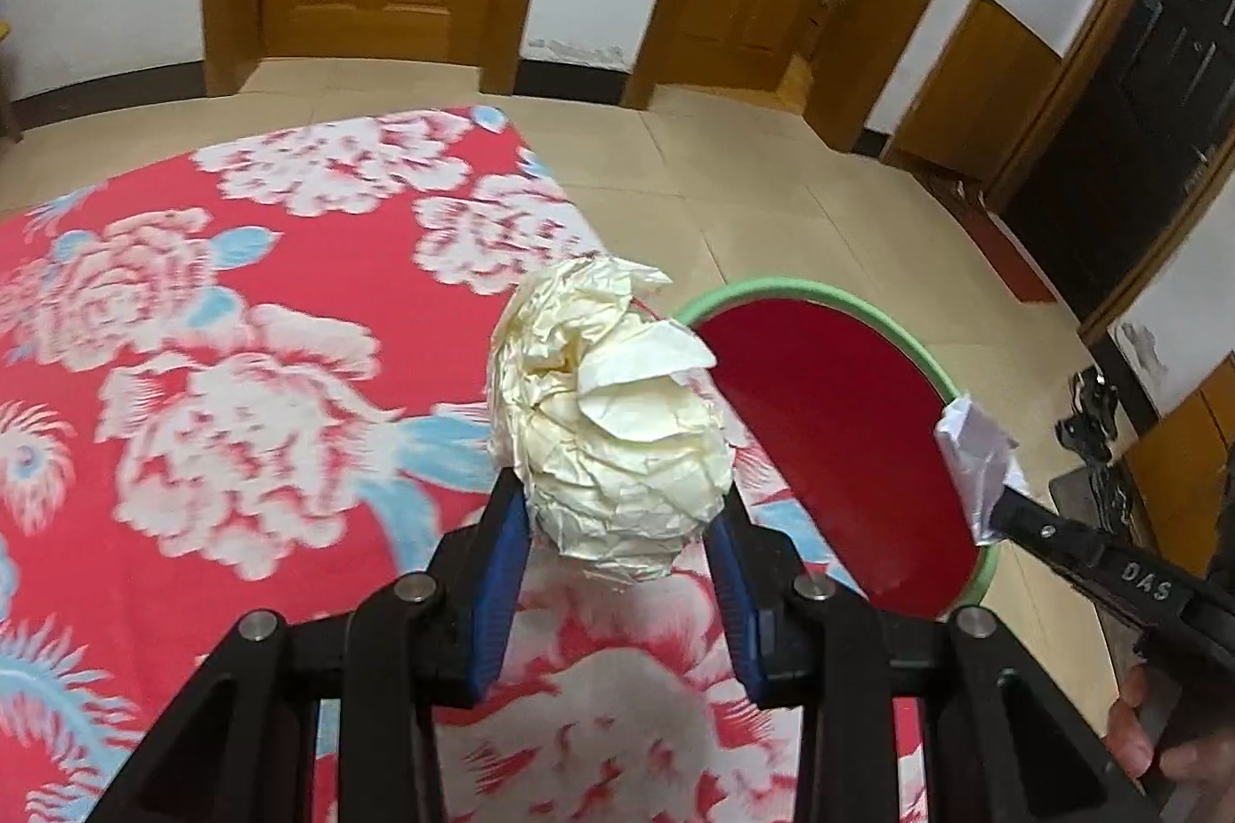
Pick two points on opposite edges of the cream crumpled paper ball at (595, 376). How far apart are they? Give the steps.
Actual size ~ 7.4 cm
Edges: (569, 260), (643, 579)
Size in pixels = sqrt((643 - 569)**2 + (579 - 260)**2) = 327 px
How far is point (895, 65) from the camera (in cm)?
168.8
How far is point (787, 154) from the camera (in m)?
1.787
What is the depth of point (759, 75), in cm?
208.2
